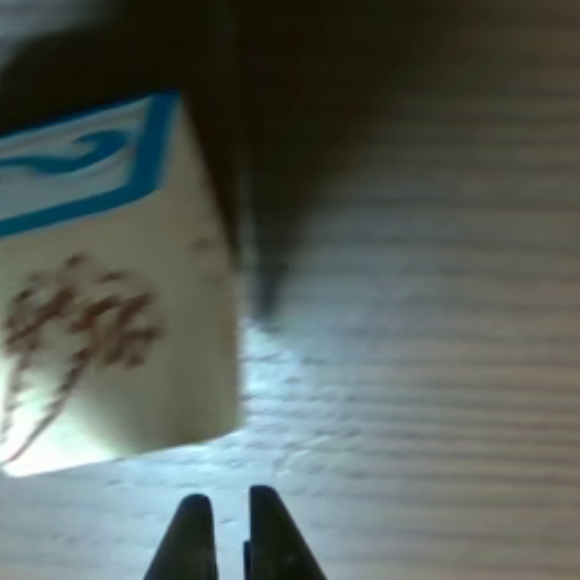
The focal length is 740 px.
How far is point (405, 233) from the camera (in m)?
0.100
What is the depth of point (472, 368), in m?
0.112
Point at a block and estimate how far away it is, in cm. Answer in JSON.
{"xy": [59, 280], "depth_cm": 7.0}
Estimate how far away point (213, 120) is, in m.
0.092
